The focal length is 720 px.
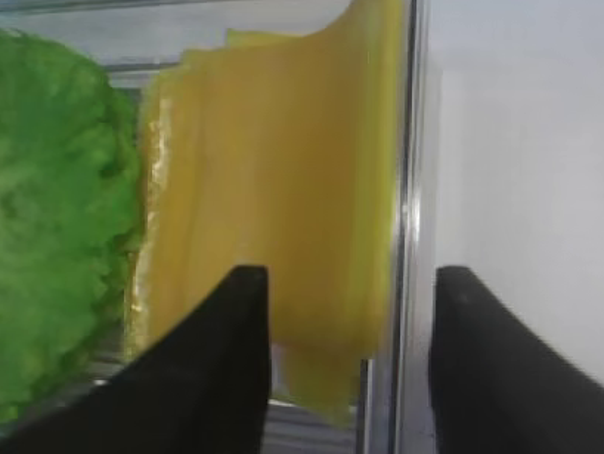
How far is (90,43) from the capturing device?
0.249 m

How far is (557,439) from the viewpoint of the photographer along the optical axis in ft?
0.219

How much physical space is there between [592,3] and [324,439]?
14.6cm

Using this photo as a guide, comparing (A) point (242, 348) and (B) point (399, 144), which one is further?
(B) point (399, 144)

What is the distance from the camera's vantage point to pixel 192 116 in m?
0.210

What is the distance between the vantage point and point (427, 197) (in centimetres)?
21.5

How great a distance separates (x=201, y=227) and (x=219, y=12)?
0.079m

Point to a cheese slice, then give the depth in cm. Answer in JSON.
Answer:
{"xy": [281, 185], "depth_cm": 18.6}

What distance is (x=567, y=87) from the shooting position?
0.668ft

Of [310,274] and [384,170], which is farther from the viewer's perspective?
[310,274]

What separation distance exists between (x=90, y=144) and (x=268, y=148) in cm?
5.6

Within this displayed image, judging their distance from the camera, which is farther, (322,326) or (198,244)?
(198,244)

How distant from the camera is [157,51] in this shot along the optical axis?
245 mm

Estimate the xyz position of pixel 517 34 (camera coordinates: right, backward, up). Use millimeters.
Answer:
(65, -211, 58)

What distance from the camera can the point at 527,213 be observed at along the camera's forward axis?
204 mm

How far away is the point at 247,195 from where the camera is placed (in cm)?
19.5

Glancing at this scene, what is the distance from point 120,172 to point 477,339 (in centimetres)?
14.5

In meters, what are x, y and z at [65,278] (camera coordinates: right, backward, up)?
(-0.067, -0.213, -0.014)
